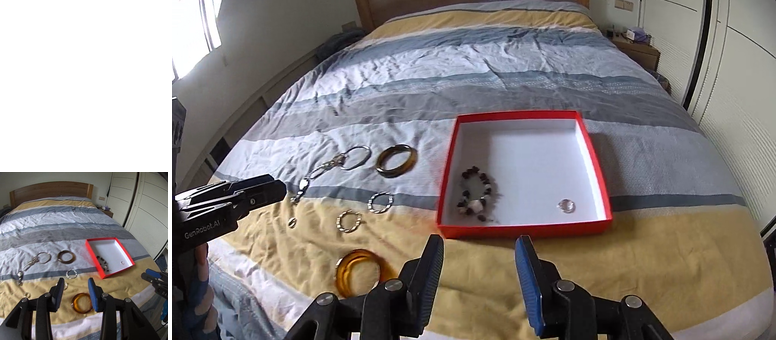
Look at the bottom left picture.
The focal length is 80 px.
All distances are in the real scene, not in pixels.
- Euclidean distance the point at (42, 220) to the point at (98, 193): 67.2 inches
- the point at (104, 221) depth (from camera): 30.0 inches
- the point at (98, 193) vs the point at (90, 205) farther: The point at (98, 193)
